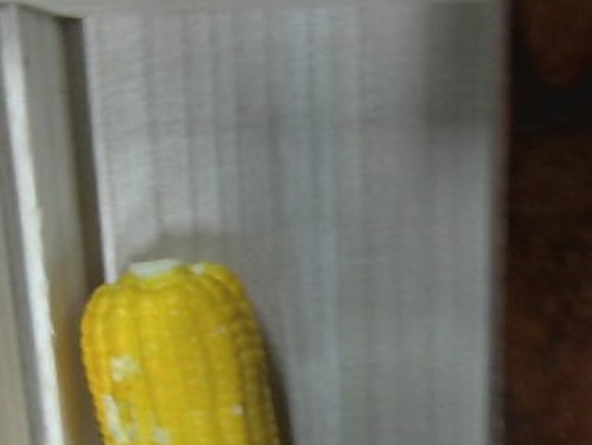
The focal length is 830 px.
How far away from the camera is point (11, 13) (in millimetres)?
223

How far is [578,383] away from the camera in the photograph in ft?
0.589

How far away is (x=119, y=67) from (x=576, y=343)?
0.526ft

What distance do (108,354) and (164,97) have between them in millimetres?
84

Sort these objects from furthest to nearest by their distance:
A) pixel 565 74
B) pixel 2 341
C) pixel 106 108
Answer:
pixel 106 108, pixel 2 341, pixel 565 74

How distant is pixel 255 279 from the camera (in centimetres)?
27.0

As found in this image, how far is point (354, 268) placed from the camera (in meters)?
0.269

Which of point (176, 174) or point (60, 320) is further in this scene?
point (176, 174)

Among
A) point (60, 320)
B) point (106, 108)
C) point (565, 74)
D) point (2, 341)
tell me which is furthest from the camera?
point (106, 108)

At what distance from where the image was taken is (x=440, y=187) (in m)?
0.265

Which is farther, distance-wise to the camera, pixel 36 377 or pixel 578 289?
pixel 36 377

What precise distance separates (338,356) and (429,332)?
0.103ft

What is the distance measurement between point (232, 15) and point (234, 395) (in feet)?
0.379

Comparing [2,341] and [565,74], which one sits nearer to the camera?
[565,74]

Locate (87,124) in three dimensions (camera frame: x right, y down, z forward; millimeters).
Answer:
(-64, -30, 264)

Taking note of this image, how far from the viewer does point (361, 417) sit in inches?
10.85

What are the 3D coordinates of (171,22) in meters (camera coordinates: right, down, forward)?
(-0.037, -0.060, 0.261)

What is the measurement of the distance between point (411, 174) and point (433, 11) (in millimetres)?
49

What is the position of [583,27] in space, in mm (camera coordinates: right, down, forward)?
(58, -39, 171)

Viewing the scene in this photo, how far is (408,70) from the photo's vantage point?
10.30 inches

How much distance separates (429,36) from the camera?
260mm

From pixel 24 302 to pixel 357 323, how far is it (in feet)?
0.340

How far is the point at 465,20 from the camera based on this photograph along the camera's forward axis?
0.848 feet
